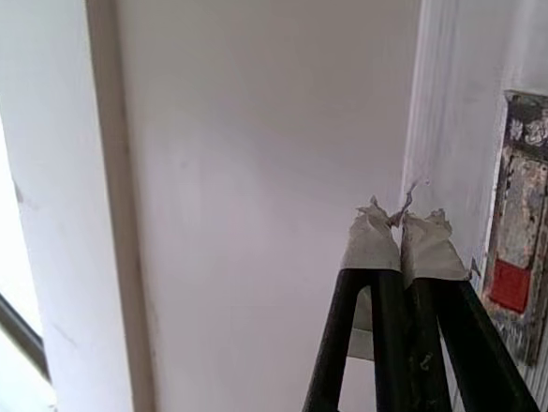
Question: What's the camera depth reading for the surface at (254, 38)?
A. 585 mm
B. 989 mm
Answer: A

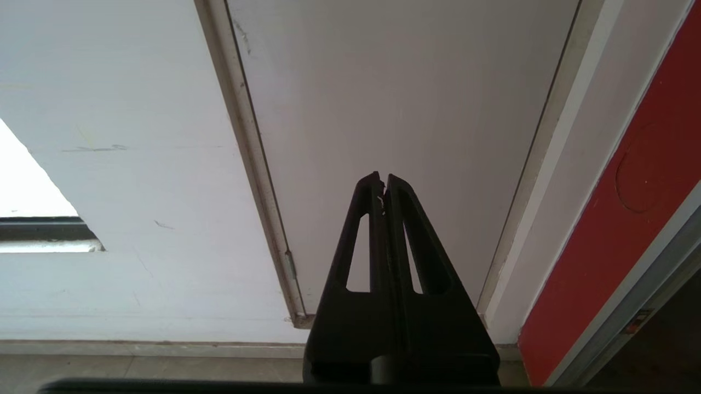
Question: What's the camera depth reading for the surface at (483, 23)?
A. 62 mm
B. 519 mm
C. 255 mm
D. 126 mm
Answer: B

